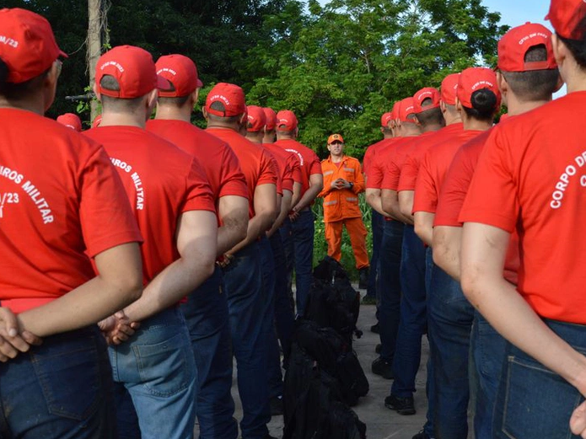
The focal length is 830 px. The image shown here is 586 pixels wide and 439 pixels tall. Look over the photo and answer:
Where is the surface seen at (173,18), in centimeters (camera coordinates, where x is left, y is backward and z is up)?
(410, -2855, 690)

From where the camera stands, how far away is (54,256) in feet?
7.46

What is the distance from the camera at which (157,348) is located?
3033mm

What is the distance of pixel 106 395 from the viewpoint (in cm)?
234

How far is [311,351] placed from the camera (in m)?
5.62

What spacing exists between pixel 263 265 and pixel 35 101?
3.72 metres

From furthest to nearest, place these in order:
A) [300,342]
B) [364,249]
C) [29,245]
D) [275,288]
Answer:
[364,249] > [275,288] > [300,342] > [29,245]

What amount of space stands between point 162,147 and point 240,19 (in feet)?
97.1

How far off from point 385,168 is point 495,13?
24132mm

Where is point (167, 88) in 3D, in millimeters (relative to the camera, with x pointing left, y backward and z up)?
(535, -3551, 560)

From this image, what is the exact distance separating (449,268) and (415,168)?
7.46ft

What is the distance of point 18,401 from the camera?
7.17ft

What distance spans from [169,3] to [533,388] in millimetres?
28968

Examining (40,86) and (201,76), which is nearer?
(40,86)

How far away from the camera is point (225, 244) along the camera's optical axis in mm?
3914

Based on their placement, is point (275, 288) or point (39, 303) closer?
point (39, 303)

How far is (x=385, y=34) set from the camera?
25871mm

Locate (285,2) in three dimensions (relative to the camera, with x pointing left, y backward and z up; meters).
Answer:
(0.29, -32.53, 8.51)

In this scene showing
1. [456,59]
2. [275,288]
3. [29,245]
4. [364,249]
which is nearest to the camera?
[29,245]

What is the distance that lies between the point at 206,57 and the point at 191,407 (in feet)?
87.3

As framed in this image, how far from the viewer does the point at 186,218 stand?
10.4ft

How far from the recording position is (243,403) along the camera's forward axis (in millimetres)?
5269

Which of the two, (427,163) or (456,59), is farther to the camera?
(456,59)
